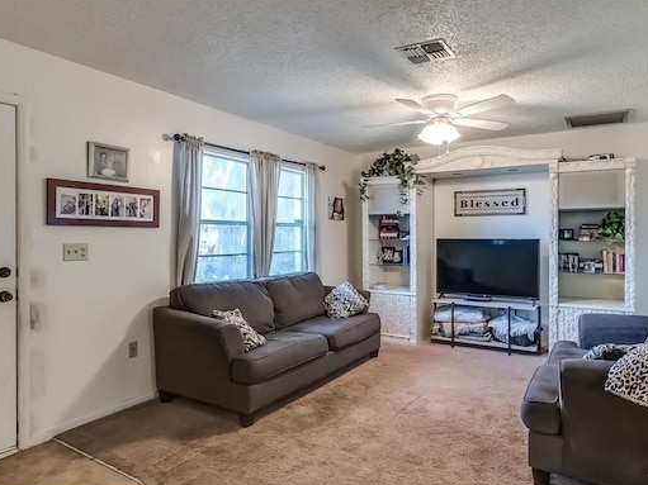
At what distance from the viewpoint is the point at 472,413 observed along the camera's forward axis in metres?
3.21

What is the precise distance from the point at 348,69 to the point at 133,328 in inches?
96.3

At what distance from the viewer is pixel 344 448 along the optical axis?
106 inches

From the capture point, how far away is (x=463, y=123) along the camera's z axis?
144 inches

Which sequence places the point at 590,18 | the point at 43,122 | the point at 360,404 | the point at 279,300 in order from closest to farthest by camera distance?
the point at 590,18 < the point at 43,122 < the point at 360,404 < the point at 279,300

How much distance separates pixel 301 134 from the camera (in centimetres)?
503

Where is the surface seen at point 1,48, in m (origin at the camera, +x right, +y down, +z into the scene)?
(-1.89, -1.14, 2.66)

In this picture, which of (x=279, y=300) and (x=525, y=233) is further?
(x=525, y=233)

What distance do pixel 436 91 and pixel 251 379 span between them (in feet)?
8.23

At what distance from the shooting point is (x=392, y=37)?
255cm

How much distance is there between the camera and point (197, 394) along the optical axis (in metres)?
3.21

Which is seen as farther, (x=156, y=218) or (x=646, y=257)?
(x=646, y=257)

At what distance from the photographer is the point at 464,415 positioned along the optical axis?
317 cm

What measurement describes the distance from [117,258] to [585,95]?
3842mm

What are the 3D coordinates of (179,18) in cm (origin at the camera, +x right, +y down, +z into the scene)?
(-76, -117, 237)

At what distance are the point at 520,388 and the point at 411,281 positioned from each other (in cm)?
185

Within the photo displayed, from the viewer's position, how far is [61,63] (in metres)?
2.95

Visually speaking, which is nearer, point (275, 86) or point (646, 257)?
point (275, 86)

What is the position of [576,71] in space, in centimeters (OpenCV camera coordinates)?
(173, -117, 307)

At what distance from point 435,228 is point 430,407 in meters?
2.86

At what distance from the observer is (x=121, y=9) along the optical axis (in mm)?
2294

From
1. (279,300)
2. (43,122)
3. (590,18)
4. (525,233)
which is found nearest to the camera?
(590,18)

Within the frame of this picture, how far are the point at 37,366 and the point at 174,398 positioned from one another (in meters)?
1.01
